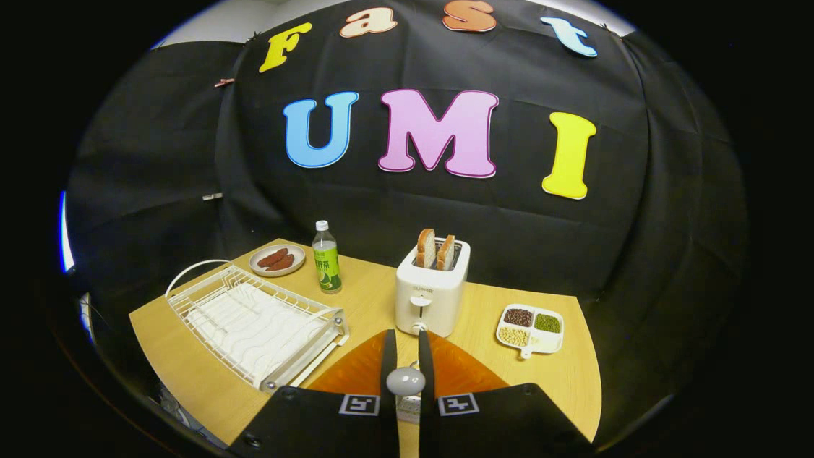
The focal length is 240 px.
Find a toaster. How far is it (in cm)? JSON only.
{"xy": [428, 302], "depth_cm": 38.1}
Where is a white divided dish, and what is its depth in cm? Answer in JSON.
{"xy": [534, 340], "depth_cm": 39.1}
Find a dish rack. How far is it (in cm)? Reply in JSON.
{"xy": [270, 333], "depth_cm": 39.4}
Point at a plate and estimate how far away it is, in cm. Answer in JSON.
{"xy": [270, 249], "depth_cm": 73.5}
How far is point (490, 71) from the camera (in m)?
0.503
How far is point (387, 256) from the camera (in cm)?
79.3
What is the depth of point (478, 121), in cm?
56.8
